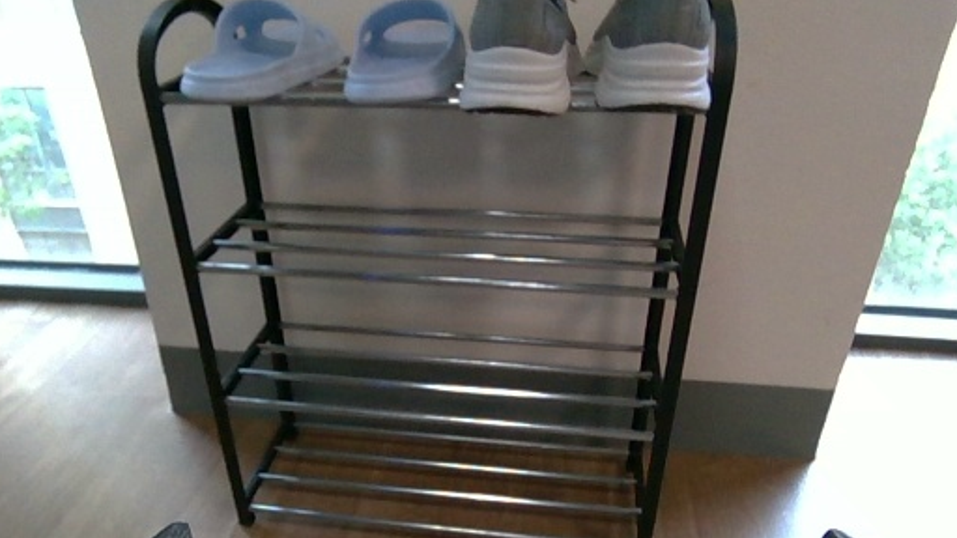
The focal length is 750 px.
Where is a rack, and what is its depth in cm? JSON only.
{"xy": [557, 475], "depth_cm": 98.9}
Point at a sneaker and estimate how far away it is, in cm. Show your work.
Pixel: (649, 55)
Edge pixels: (607, 15), (711, 18)
Apparent size = √((711 − 607)² + (18 − 15)²) = 104 px
Physical size ≈ 8.2 cm
Depth = focal length × physical size / apparent size = 750 × 8.2 / 104 = 59.1 cm
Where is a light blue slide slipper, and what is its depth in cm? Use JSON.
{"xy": [270, 47], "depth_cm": 70.6}
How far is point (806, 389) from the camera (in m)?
1.018
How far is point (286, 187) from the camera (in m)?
0.939
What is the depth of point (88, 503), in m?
1.048
